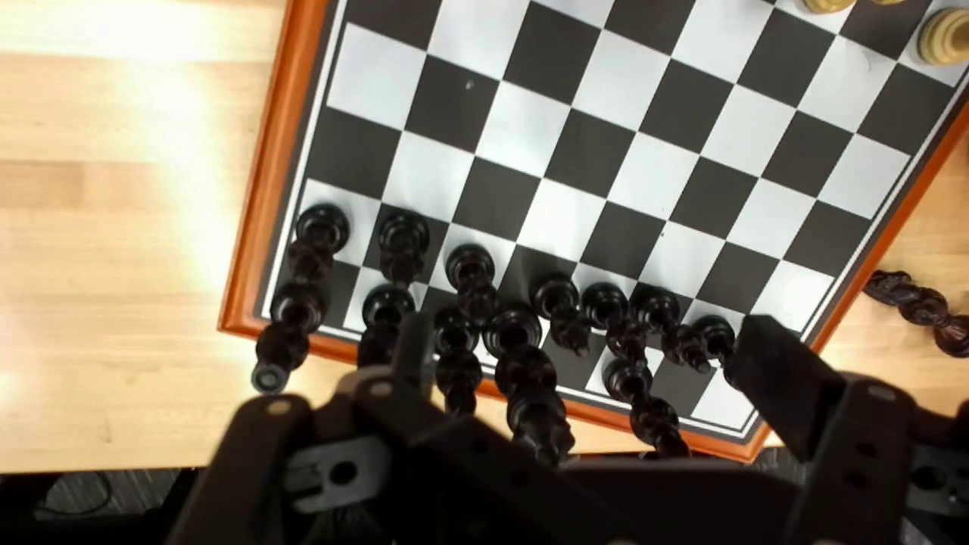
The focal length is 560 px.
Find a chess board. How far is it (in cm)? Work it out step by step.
Pixel: (691, 146)
Opposite edges: (253, 180), (930, 180)
Size in pixels = 930 − 253 = 677 px
Physical size ≈ 38.5 cm
Distance from the camera = focal length × physical size / size in pixels = 560 × 38.5 / 677 = 31.8 cm
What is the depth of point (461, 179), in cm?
30.0
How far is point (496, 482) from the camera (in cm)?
8.2
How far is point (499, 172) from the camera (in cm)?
30.1
